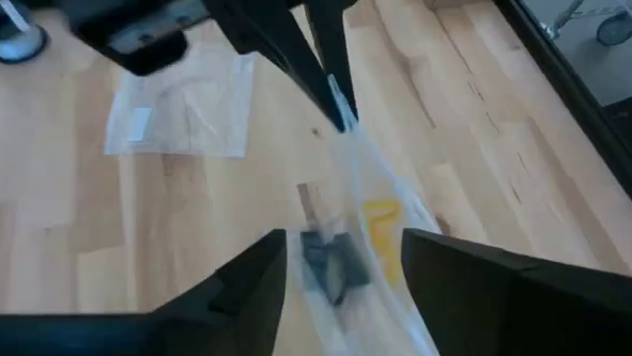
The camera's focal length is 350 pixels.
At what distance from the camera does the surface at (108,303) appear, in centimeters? 30.7
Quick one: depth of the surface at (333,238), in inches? 13.7
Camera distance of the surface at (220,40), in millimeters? 446
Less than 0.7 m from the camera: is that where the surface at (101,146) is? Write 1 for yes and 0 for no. 1
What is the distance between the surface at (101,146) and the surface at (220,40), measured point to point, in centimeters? 19.7
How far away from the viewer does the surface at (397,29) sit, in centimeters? 47.8
